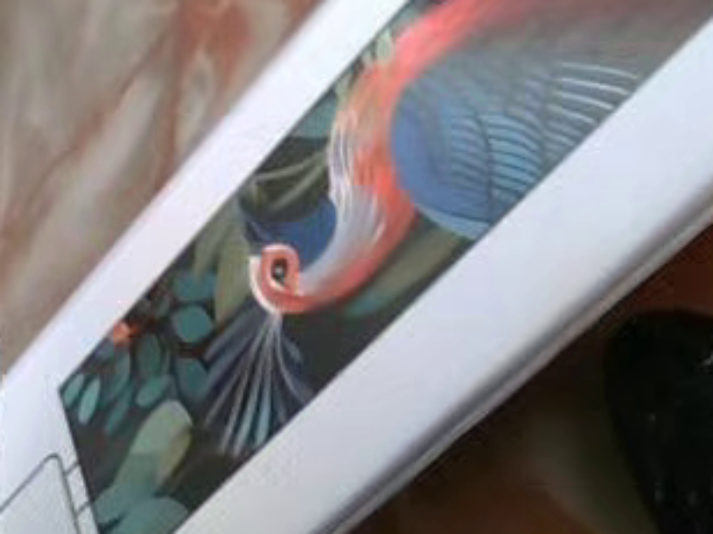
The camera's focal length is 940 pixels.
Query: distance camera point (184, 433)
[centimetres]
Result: 11.9
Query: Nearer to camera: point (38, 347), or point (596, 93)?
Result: point (596, 93)
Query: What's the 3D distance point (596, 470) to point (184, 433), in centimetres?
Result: 5.1
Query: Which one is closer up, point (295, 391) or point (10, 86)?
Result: point (295, 391)
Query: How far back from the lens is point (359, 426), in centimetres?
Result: 9.9
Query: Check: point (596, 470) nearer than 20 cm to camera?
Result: Yes
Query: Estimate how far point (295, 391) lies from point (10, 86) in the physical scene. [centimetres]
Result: 20.2
